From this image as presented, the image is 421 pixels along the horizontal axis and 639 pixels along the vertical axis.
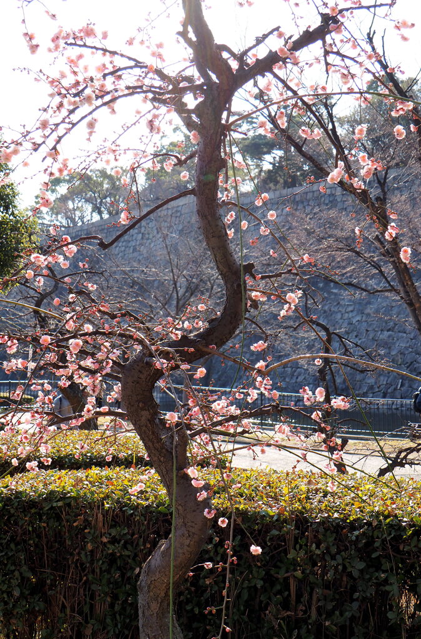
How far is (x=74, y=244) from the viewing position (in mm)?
2938

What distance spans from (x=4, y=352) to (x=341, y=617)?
1869cm

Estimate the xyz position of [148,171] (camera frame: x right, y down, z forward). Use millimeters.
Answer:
(-566, -1364, 5238)

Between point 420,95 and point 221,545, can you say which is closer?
point 221,545

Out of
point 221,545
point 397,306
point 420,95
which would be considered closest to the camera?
point 221,545

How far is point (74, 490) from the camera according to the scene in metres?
3.06

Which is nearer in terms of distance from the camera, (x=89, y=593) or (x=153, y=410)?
(x=153, y=410)

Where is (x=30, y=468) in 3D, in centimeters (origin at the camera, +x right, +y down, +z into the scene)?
(-87, 72, 275)

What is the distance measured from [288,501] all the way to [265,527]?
0.60 feet

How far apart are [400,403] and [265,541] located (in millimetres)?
10915

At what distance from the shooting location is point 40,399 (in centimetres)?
325

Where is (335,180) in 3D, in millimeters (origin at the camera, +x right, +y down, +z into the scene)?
(586, -653, 2666)

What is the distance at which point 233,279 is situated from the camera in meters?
2.39

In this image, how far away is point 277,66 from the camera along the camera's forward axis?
2840 millimetres

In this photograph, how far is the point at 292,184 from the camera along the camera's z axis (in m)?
19.5

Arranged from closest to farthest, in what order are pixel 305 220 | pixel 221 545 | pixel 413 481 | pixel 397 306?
pixel 221 545, pixel 413 481, pixel 305 220, pixel 397 306

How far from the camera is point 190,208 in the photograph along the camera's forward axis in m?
19.3

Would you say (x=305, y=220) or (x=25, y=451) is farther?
(x=305, y=220)

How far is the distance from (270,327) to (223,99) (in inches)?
517

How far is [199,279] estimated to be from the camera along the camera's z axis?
515 inches

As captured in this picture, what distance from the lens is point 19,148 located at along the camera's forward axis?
2396 mm

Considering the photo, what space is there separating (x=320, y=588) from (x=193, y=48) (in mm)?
2391

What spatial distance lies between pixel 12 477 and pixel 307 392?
187 cm
